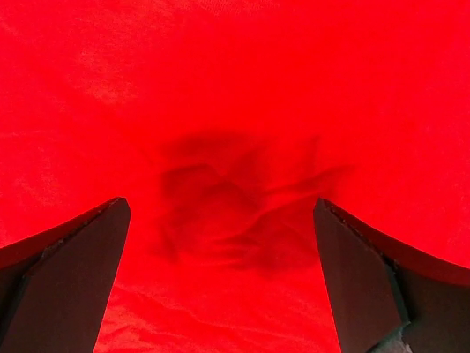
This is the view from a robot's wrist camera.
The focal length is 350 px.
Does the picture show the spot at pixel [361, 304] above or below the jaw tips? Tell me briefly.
In the picture, the spot at pixel [361, 304] is below the jaw tips.

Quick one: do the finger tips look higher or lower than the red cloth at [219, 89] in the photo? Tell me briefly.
The finger tips are lower in the photo.

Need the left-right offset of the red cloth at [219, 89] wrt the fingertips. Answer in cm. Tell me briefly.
0.2 cm left, roughly.

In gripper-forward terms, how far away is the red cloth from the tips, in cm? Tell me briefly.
Around 5.3 cm forward.

